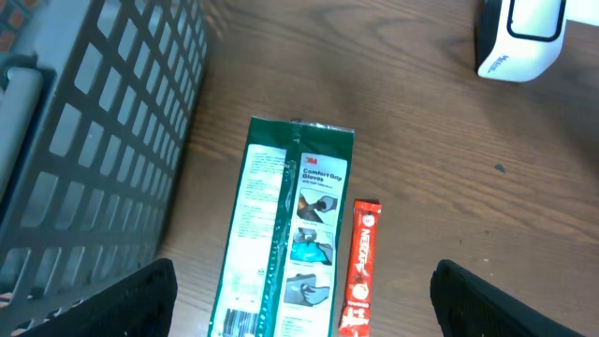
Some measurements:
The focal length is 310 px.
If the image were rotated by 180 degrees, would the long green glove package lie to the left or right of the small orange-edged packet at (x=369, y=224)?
right
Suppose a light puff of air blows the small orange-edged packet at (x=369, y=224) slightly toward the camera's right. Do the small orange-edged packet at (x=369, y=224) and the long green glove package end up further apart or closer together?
further apart
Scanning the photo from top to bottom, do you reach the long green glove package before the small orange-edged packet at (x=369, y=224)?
no
